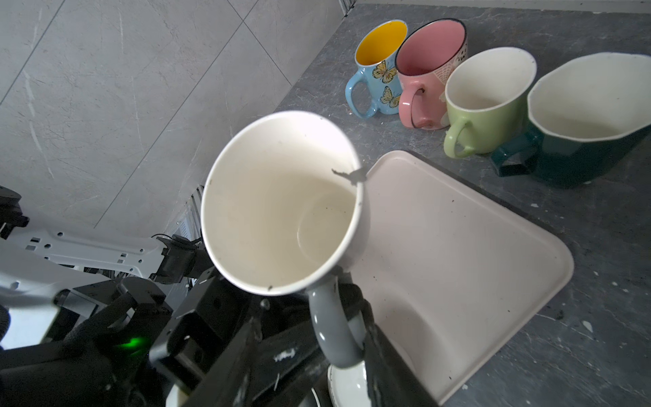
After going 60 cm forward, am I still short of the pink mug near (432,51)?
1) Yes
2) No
2
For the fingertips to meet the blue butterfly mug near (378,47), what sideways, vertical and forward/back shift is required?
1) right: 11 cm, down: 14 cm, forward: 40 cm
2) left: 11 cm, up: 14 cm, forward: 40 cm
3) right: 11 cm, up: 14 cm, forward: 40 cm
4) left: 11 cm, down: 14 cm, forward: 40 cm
3
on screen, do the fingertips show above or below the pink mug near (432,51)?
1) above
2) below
2
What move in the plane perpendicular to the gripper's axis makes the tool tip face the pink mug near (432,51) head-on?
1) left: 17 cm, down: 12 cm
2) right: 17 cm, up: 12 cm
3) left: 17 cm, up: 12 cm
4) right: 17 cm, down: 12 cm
2
